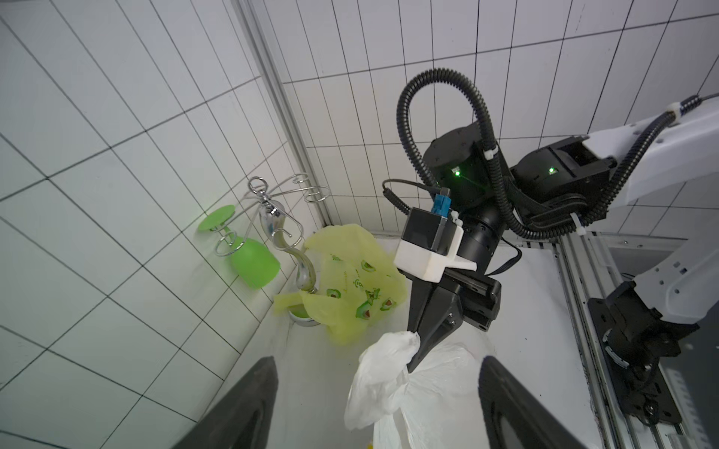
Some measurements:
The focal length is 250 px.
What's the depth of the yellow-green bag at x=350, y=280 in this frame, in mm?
577mm
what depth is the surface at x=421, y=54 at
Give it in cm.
50.1cm
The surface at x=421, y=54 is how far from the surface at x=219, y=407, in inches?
23.0in
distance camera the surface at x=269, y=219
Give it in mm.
486mm
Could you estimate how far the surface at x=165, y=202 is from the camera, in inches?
17.5in
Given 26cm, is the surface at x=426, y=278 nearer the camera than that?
yep
